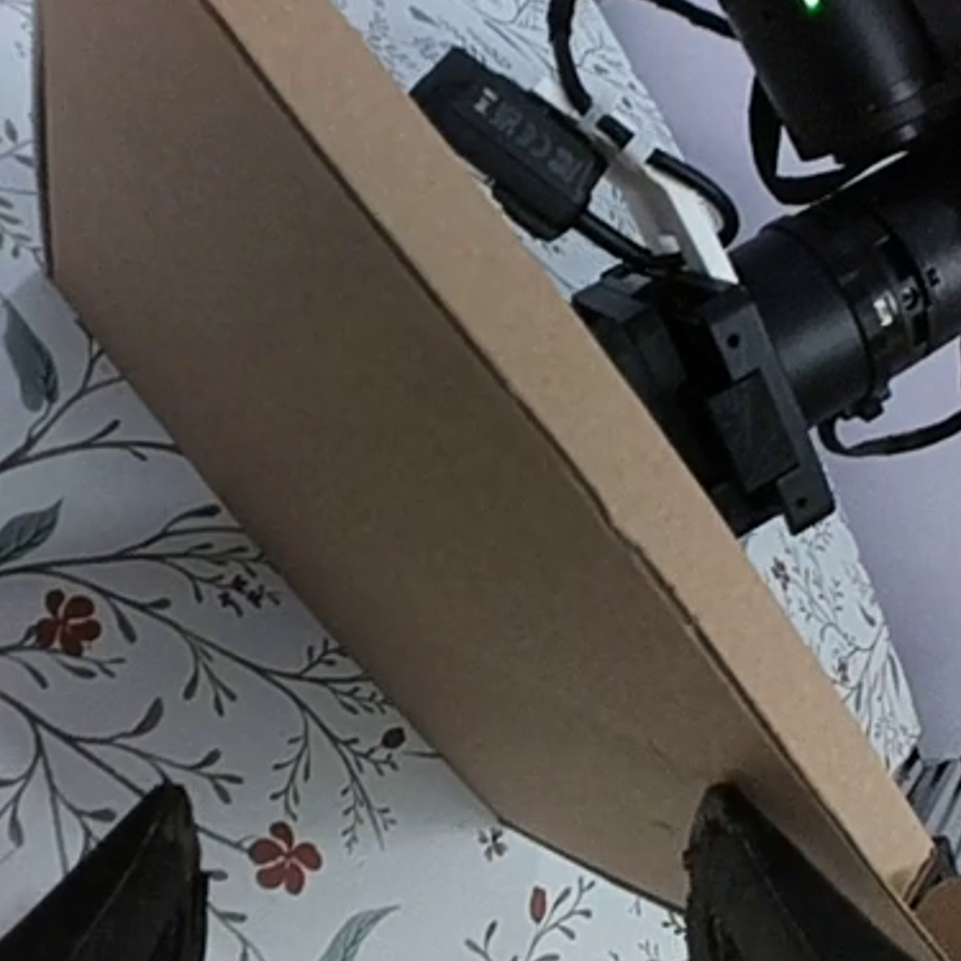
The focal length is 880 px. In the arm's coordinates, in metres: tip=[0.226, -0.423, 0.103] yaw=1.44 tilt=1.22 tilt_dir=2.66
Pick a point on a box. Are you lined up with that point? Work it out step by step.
Box: pixel (408, 418)
Where the gripper would land, going straight down: (103, 863)
Offset right in the image ≈ -0.021 m (measured in the arm's xy plane; from this camera angle, the point appears right of the landing spot)
Offset up in the image ≈ 0.044 m
Image right, in the arm's axes = (cos(yaw), sin(yaw)) = (cos(1.44), sin(1.44)) = (0.130, 0.991)
Image up, in the arm's axes = (-sin(yaw), cos(yaw)) = (-0.991, 0.130)
Move = offset right * image right + offset up * image up = -0.021 * (0.130, 0.991) + 0.044 * (-0.991, 0.130) = (-0.046, -0.015) m
Target = tip + move = (0.226, -0.423) + (-0.046, -0.015) = (0.180, -0.438) m
Length of the move = sqrt((-0.046)^2 + (-0.015)^2) = 0.048 m
Lined up (within 0.02 m)? 0.048 >= 0.02, so no
